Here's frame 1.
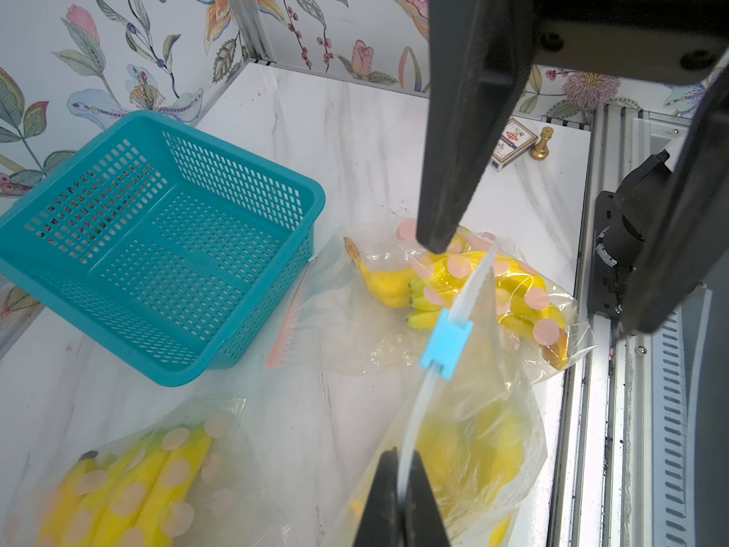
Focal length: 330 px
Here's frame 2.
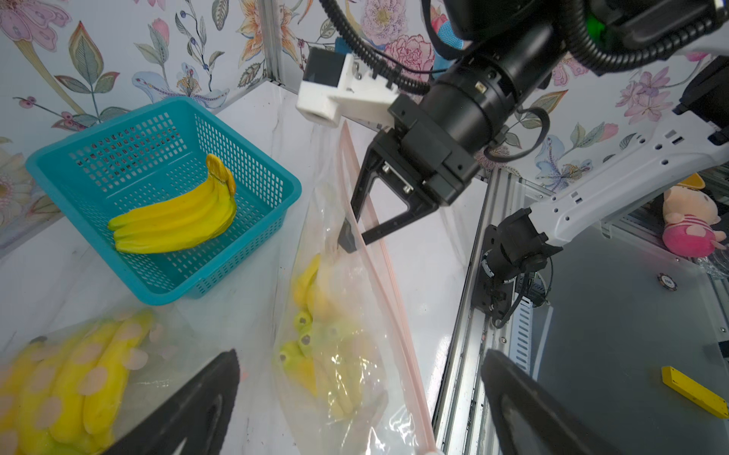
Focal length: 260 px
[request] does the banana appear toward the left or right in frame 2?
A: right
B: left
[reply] B
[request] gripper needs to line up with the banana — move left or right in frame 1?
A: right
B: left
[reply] B
